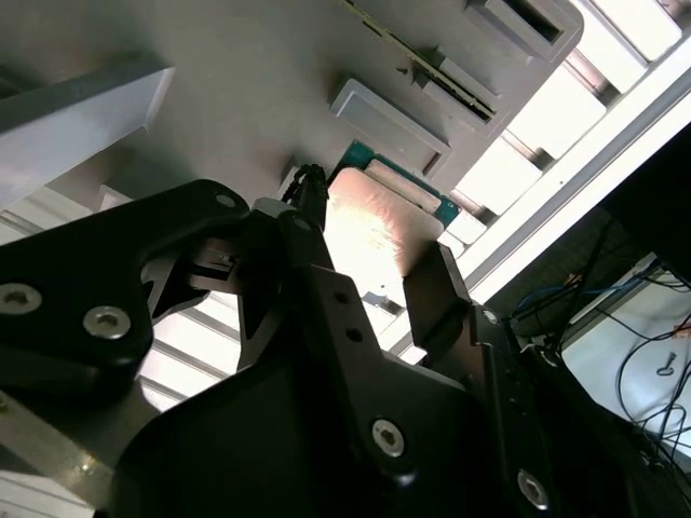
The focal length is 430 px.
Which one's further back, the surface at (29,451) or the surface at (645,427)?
The surface at (645,427)
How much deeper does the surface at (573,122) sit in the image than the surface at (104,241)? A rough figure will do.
5 inches
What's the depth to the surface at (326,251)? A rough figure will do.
4 inches
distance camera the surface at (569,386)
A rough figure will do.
4 inches
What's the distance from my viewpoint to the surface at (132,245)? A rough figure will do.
3 inches
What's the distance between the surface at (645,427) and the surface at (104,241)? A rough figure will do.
71 inches
